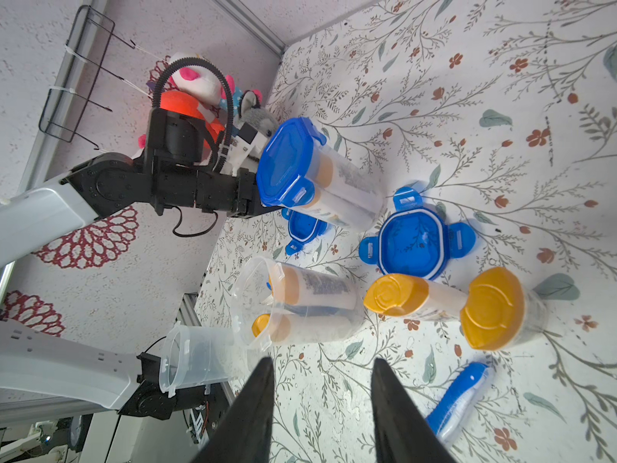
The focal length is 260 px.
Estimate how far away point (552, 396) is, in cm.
19.0
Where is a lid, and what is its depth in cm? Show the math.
Location: (491, 315)
Endpoints: (481, 349), (506, 269)
Apparent size = √((506 - 481)² + (349 - 269)²) = 84 px
Actual size ≈ 4.0 cm
Distance from the camera = focal length × actual size / apparent size = 260 × 4.0 / 84 = 12.4 cm
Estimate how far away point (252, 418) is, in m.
0.068
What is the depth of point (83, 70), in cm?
52.0
